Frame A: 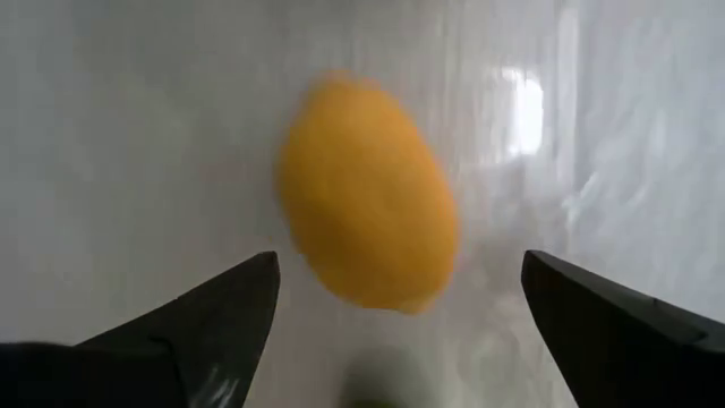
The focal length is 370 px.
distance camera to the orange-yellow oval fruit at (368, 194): 155 mm
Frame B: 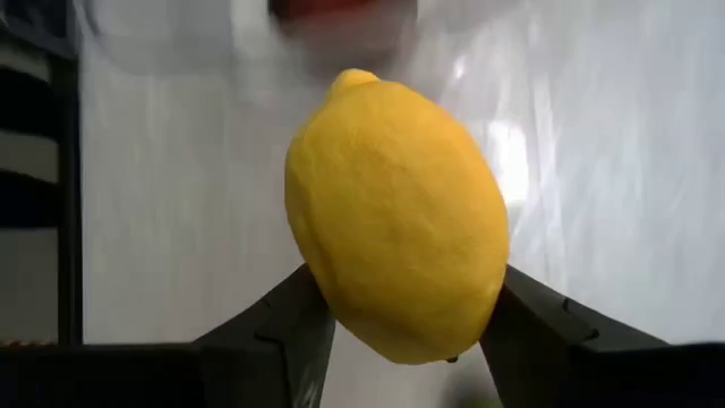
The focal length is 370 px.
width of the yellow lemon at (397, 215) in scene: 56 mm
